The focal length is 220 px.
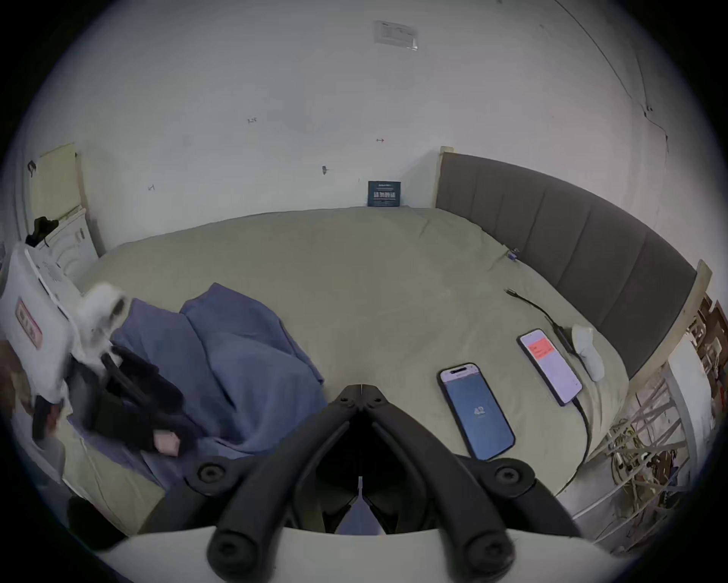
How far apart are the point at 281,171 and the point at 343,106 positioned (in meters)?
0.429

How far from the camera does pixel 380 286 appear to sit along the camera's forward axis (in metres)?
0.457

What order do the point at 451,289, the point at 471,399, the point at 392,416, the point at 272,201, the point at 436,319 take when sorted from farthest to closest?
the point at 272,201
the point at 451,289
the point at 436,319
the point at 471,399
the point at 392,416

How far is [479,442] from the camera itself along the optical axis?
208 millimetres

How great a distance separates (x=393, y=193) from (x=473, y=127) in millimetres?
651

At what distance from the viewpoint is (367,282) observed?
18.37 inches

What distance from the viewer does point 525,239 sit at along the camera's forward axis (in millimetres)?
527

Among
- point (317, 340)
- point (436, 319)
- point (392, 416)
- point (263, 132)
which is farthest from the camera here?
point (263, 132)

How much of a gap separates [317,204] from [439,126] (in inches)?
30.74

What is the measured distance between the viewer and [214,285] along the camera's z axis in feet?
1.277

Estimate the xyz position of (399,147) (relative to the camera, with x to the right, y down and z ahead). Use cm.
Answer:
(18.1, -73.2, 92.7)

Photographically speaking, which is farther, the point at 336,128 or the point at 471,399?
the point at 336,128

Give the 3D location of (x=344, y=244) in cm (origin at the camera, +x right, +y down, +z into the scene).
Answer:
(-5.7, -13.8, 61.7)

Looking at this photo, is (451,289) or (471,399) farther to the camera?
(451,289)

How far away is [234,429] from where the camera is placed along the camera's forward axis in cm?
20.0

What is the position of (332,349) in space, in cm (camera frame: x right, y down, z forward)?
(-5.0, 8.9, 32.8)

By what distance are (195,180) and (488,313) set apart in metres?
1.309

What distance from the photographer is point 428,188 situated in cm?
107.7

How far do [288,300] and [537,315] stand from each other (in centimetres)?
54.6

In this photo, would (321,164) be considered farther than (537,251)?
Yes

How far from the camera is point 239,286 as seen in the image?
1.438 feet

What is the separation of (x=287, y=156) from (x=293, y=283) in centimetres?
75.9

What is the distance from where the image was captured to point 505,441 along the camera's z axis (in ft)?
0.665
